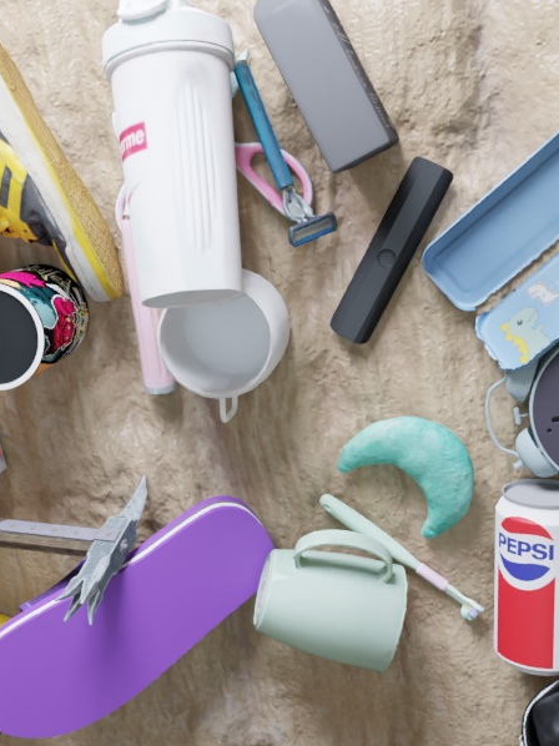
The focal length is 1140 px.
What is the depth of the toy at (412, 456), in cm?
88.1
